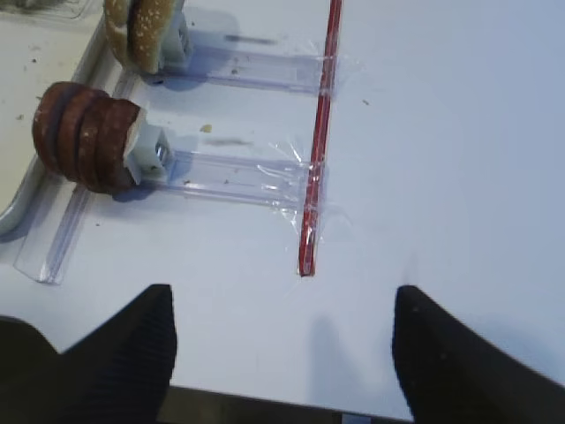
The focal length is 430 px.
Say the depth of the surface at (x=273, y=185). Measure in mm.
322
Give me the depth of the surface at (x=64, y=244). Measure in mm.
298
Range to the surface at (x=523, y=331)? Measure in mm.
276
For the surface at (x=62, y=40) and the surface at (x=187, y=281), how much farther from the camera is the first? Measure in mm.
94
